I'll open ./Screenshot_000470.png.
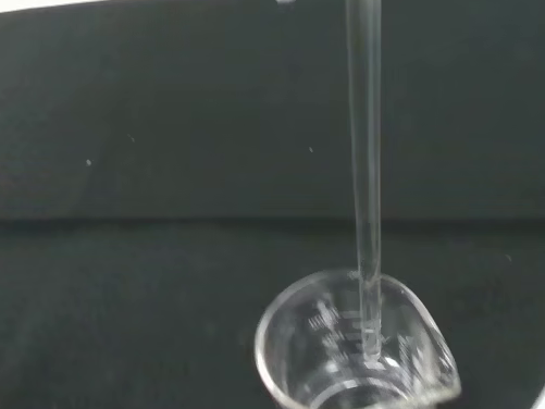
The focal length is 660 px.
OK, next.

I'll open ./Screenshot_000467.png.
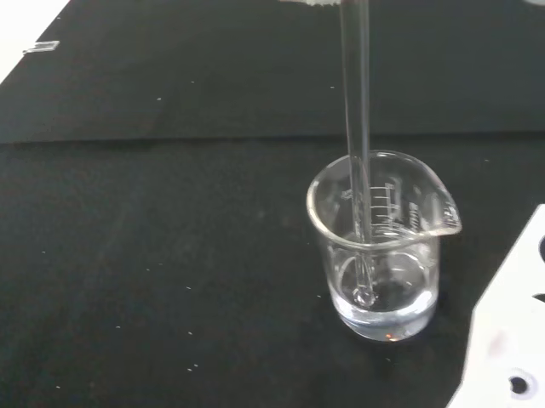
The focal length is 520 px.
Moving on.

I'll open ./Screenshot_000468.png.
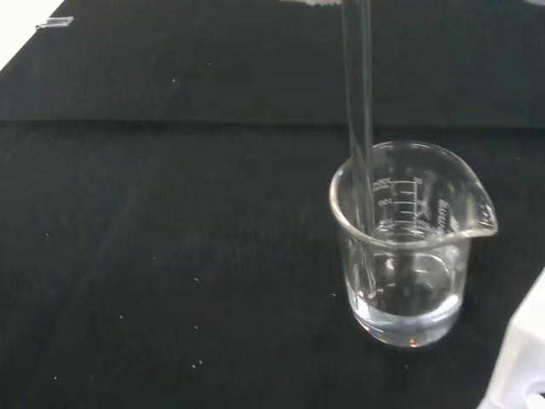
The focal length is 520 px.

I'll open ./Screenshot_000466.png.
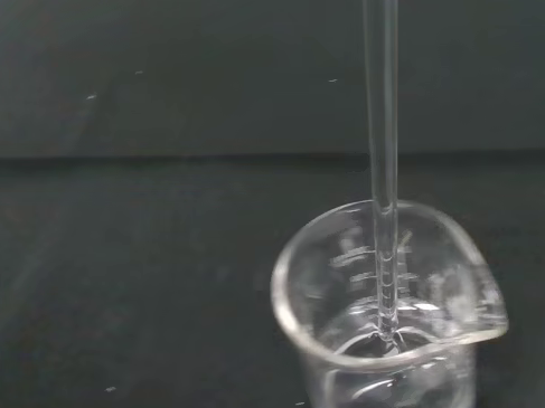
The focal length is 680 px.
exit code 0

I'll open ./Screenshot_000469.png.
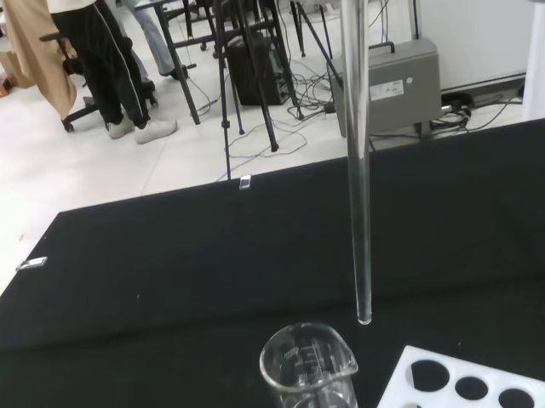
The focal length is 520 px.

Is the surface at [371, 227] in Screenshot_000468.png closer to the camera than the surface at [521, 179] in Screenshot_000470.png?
Yes
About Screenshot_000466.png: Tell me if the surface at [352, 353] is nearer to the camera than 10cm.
No
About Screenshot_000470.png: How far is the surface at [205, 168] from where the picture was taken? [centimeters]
About 49.0cm
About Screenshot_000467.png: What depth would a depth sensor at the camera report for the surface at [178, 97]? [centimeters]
About 53.1cm
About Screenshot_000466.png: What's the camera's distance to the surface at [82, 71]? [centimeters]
About 52.5cm
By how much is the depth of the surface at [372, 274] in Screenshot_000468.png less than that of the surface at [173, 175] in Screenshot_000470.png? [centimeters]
23.8cm
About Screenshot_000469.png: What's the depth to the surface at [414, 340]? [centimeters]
About 51.2cm
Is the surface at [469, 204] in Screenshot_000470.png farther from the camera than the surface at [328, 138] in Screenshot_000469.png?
No
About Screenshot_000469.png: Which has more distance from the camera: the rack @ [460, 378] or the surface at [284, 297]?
The surface at [284, 297]
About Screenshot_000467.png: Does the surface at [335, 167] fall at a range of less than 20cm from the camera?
No
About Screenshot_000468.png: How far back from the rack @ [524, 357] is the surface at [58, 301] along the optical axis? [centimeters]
About 14.3cm
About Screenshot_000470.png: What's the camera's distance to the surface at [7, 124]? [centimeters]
About 58.5cm
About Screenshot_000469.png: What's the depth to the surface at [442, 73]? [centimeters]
About 233.4cm
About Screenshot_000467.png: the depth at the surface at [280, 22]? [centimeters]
About 59.0cm
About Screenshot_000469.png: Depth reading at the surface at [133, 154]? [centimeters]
About 279.7cm
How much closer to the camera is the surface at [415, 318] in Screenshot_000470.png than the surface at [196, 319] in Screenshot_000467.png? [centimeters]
9.0cm
